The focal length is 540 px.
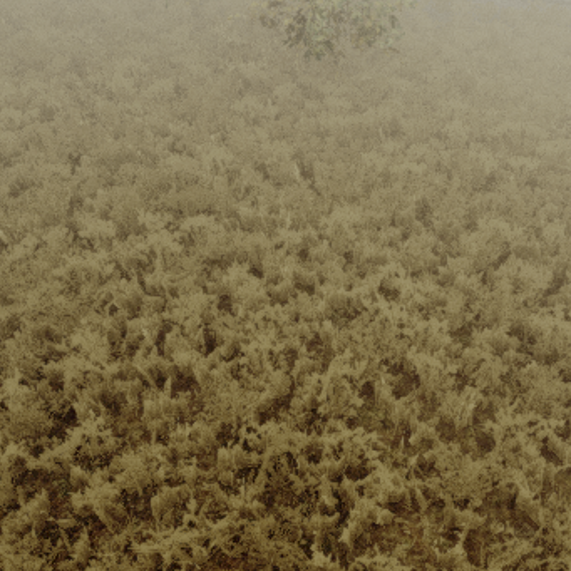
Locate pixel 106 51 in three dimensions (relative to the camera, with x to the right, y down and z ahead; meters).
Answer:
(-4.03, -5.46, 13.21)

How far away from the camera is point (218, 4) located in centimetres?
1623

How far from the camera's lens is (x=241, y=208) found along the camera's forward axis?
8.24 m

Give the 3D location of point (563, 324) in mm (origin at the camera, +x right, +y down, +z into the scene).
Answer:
(3145, 436, 5634)

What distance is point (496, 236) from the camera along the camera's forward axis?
7.03 m

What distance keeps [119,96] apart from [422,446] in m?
9.37

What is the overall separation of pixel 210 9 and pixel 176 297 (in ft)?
37.2

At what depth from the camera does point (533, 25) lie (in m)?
13.9

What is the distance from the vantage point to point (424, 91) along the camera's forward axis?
37.0 ft

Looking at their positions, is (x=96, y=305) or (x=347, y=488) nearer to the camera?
(x=347, y=488)

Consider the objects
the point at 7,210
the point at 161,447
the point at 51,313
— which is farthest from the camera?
the point at 7,210

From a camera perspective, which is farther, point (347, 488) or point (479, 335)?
point (479, 335)

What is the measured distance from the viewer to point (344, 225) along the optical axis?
743cm

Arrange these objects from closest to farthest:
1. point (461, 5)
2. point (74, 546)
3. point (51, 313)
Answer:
point (74, 546) < point (51, 313) < point (461, 5)

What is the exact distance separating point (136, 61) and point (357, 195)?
648 centimetres

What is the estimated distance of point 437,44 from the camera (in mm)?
13472

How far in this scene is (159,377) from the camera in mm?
6399

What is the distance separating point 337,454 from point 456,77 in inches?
373

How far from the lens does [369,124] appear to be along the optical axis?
990 centimetres

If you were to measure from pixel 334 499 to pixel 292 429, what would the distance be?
100 cm

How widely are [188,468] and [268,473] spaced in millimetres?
755

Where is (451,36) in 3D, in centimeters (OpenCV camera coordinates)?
(460, -692, 1410)

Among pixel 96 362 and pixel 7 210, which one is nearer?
pixel 96 362
